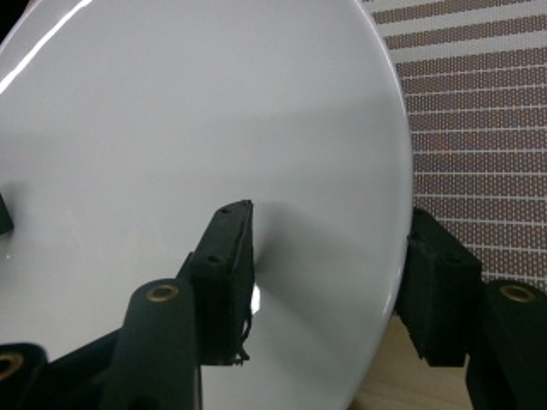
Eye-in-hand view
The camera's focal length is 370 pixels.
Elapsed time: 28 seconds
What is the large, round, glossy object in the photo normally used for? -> It is normally used for serving or eating food.
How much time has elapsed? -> 28 seconds
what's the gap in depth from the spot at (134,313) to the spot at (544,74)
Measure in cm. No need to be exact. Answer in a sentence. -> The distance from the camera to the spot at (544,74) minus the distance to the spot at (134,313) comes out to 12cm.
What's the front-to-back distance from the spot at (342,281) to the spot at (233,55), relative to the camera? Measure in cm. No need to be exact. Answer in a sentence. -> Seen from the camera, the spot at (233,55) lies further off than the spot at (342,281) by about 2cm.
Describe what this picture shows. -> A dark gripper is closed around the rim of a shiny white plate, with a brown and white striped woven mat behind it and a bit of light wood-coloured surface below.
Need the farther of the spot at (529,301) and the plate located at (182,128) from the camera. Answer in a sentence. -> Of the pair the spot at (529,301) and the plate located at (182,128), the one farther out is the plate located at (182,128).
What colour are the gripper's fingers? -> The gripper's fingers are black.
